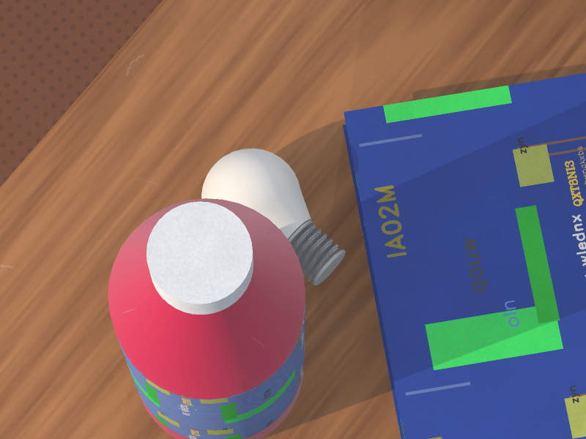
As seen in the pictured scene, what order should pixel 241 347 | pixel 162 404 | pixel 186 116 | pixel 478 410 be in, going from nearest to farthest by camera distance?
pixel 241 347, pixel 162 404, pixel 478 410, pixel 186 116

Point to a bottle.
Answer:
[211, 319]

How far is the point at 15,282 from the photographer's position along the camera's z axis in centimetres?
74.5

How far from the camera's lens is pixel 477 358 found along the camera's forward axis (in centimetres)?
72.1

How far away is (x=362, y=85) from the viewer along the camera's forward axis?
0.765m

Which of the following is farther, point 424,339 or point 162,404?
point 424,339

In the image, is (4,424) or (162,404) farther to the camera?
(4,424)

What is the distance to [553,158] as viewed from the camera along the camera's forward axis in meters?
0.740

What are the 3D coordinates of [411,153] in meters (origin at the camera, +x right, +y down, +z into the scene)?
(0.042, -0.024, 0.741)

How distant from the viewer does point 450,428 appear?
71.4 centimetres

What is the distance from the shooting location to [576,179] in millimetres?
738

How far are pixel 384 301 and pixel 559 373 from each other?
6.5cm

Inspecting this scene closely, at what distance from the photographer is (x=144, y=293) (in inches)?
23.97

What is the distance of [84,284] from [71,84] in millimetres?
706

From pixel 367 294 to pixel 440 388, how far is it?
4.7 cm

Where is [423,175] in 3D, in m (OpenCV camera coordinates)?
(0.046, -0.016, 0.739)

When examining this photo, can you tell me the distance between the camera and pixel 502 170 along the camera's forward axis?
739 mm

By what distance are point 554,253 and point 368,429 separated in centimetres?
9.0
